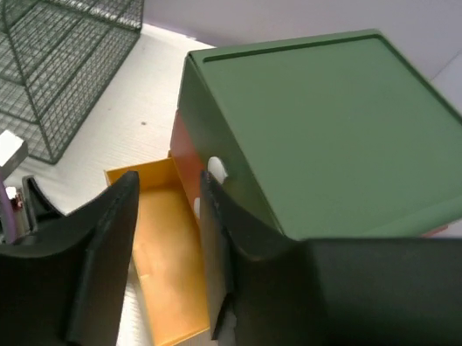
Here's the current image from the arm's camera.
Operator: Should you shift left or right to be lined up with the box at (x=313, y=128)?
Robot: right
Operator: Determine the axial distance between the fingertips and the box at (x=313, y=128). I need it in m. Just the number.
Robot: 0.081
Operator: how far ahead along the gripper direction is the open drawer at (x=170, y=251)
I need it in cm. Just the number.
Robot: 7.1
